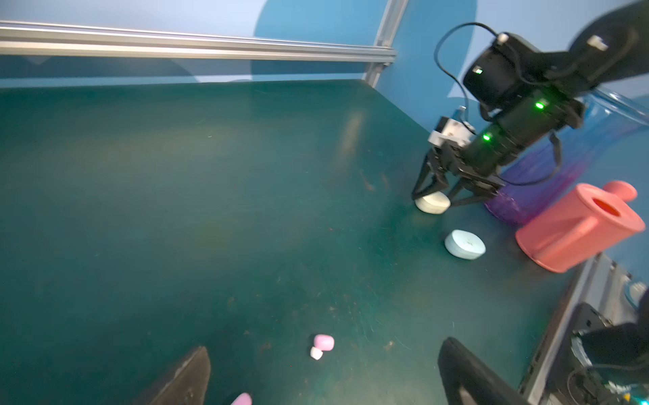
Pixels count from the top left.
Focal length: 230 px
forward gap from the fingertips along the gripper's pointing direction to the white charging case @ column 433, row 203: 32.0 cm.
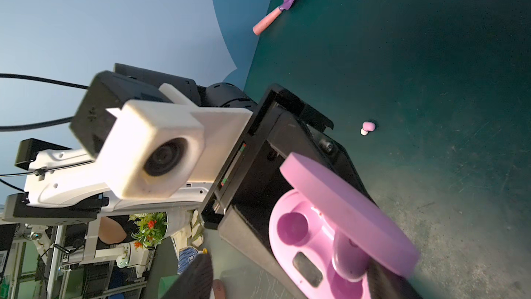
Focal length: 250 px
forward gap from the fingertips along the gripper's pointing direction to the case @ column 315, row 264: 0.8 cm.
